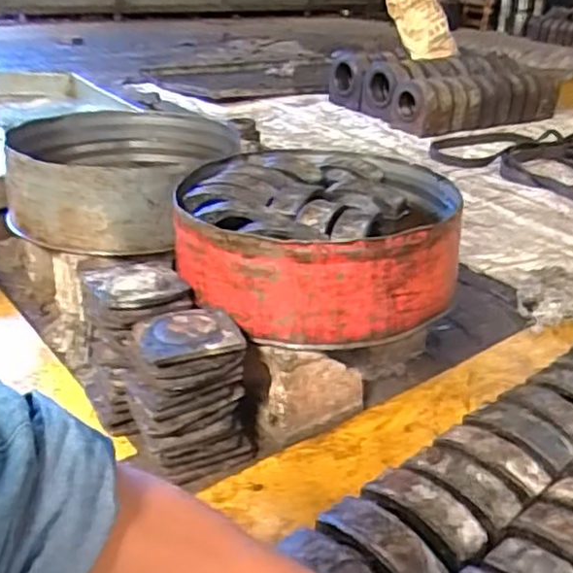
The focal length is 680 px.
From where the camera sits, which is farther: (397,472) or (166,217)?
(166,217)

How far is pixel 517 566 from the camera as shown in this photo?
0.833 m

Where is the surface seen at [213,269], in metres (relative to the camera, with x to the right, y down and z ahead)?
(-0.135, -0.032, 1.267)

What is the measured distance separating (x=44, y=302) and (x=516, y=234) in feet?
5.255

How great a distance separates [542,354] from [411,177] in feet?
1.776

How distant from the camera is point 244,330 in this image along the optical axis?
1.281 m

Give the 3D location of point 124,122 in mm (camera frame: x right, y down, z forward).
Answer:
(-476, -483, 2010)

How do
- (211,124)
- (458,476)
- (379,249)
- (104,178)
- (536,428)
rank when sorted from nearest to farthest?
(458,476), (536,428), (379,249), (104,178), (211,124)

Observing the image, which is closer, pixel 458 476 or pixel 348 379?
pixel 458 476

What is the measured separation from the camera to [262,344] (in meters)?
1.278

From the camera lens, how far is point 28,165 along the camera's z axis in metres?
1.558

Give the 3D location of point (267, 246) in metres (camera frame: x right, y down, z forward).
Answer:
(-0.032, -0.069, 1.170)

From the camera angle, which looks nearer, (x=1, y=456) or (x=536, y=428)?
(x=1, y=456)

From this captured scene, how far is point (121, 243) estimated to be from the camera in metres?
1.622

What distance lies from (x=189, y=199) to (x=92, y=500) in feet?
3.405

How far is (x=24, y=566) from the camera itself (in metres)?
0.334

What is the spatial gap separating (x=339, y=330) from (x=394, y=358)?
1.206 ft

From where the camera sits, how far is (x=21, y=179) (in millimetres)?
1586

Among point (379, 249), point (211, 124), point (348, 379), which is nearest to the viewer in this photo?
point (379, 249)

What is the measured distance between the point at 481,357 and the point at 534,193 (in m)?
1.361

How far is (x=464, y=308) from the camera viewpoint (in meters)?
1.838

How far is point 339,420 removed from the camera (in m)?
1.400

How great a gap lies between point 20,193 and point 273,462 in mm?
865
